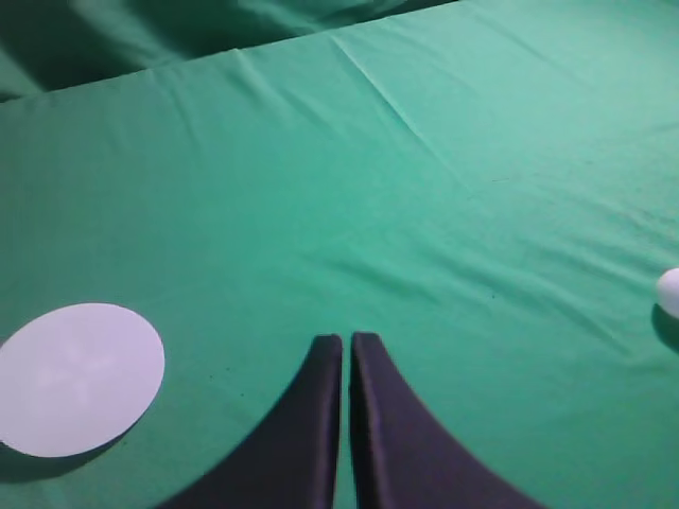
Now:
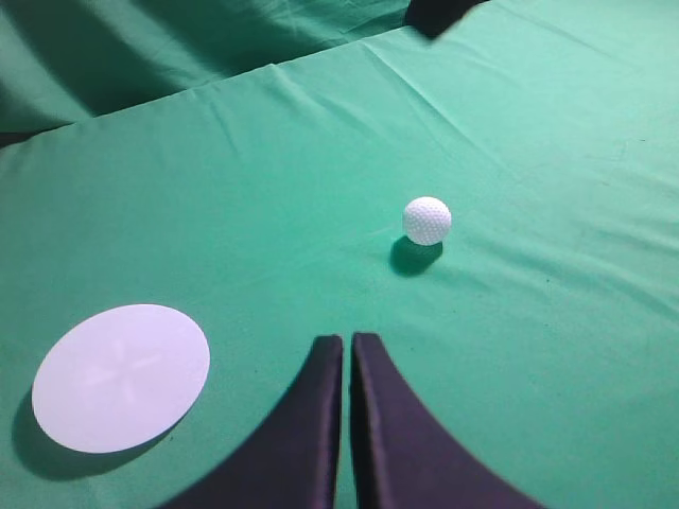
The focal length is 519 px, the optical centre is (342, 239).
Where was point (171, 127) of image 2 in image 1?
[127, 110]
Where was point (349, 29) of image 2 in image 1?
[316, 17]
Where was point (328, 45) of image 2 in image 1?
[294, 33]
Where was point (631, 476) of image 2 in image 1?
[554, 488]
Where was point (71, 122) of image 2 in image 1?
[19, 95]
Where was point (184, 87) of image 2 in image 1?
[142, 66]
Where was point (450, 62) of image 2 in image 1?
[415, 63]
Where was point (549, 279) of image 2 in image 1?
[494, 295]
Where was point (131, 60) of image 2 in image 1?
[85, 36]
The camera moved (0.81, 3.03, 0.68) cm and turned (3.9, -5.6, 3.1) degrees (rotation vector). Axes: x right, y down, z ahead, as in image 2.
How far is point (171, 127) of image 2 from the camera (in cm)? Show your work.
Same point in image 1: (127, 110)
Lens distortion: small
Corrected for the turn = (127, 110) rotated by (-3.9, 5.6, -3.1) degrees = (181, 161)
Shift in y = 161 − 127 = 34 px
Pixels from centre = 161 − 239 = -78 px
Depth = (focal length × move down − pixels from centre × move ahead) ÷ shift = (519 × 3.03 − (-78) × 0.68) ÷ 34 = (1572.57 − (-53.04)) ÷ 34 = 1625.61 ÷ 34 = 47.8 cm
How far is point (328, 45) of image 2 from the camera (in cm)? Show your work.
Same point in image 1: (294, 33)
Lens distortion: small
Corrected for the turn = (294, 33) rotated by (-3.9, 5.6, -3.1) degrees = (336, 75)
Shift in y = 75 − 45 = 30 px
Pixels from centre = 75 − 239 = -164 px
Depth = (focal length × move down − pixels from centre × move ahead) ÷ shift = (519 × 3.03 − (-164) × 0.68) ÷ 30 = (1572.57 − (-111.52)) ÷ 30 = 1684.09 ÷ 30 = 56.1 cm
